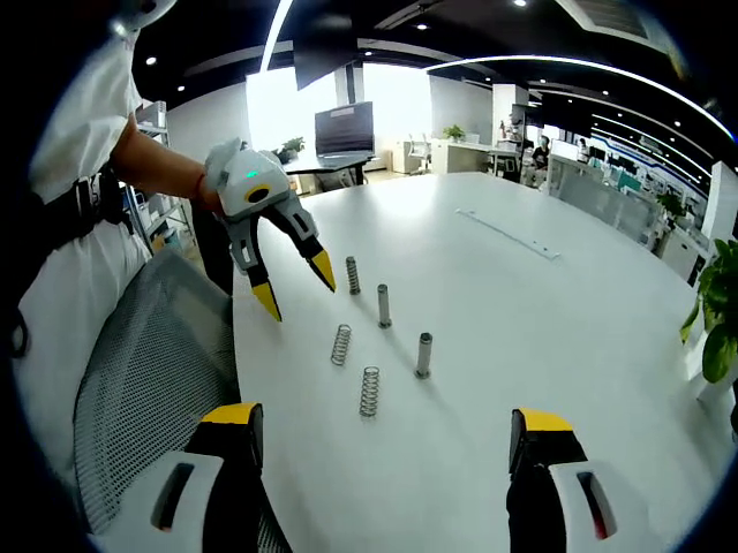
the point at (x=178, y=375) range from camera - 19 centimeters.
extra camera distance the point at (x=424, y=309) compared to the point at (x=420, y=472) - 16 centimeters.
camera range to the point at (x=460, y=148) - 327 centimeters.
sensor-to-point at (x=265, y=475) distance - 16 centimeters.
